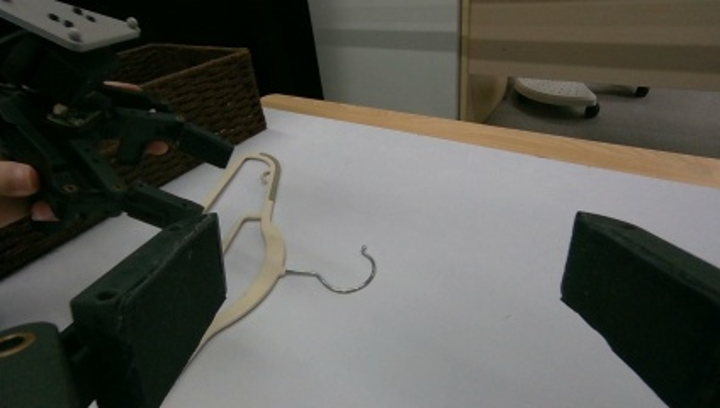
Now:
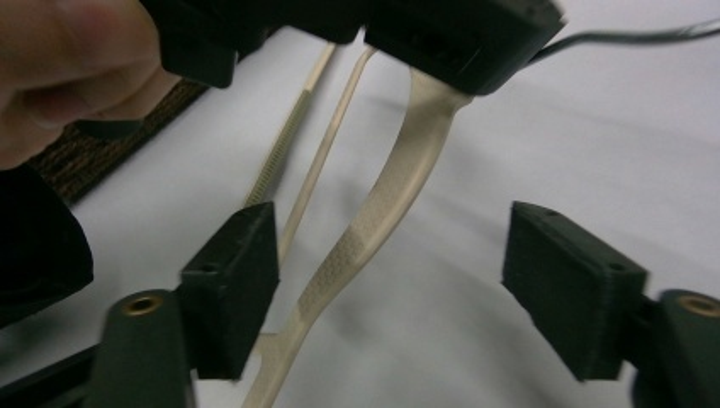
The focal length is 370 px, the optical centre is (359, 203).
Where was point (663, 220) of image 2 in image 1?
[327, 283]
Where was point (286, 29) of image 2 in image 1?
[185, 175]
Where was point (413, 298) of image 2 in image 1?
[216, 320]
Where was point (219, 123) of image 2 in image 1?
[127, 231]
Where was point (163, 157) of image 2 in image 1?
[81, 250]
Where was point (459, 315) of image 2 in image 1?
[234, 325]
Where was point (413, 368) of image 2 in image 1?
[207, 348]
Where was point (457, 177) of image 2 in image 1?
[253, 265]
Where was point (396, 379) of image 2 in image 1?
[197, 354]
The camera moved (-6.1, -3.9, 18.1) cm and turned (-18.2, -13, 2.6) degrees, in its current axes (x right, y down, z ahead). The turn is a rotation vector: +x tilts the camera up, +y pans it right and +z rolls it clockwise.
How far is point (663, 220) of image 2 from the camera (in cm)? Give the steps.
In image 1: (327, 283)
Lens distortion: small
With the camera's turn undone = (327, 283) rotated by (18.2, 13, -2.6) degrees = (413, 163)
Shift in x = 413 − 663 = -250 px
Pixels from centre = 413 − 359 = 54 px
Depth = (focal length × move right − pixels from centre × move ahead) / shift = (370 × (-6.1) − 54 × 18.1) / (-250) = (-2257 − 977.4) / (-250) = -3234.4 / (-250) = 12.9 cm
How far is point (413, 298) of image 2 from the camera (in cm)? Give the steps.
In image 1: (216, 320)
Lens distortion: small
With the camera's turn undone = (216, 320) rotated by (18.2, 13, -2.6) degrees = (313, 199)
Shift in x = 313 − 413 = -100 px
Pixels from centre = 313 − 359 = -46 px
Depth = (focal length × move right − pixels from centre × move ahead) / shift = (370 × (-6.1) − (-46) × 18.1) / (-100) = (-2257 − (-832.6)) / (-100) = -1424.4 / (-100) = 14.2 cm
